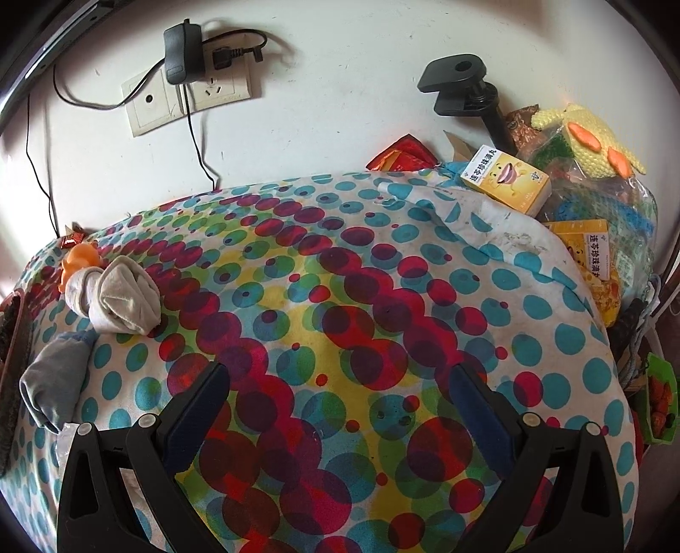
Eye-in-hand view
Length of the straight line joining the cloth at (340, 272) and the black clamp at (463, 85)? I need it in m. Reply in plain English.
About 0.225 m.
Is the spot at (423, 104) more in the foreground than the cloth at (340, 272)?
no
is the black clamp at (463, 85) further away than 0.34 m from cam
no
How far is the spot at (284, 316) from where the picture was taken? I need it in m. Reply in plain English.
Maybe 0.170 m.
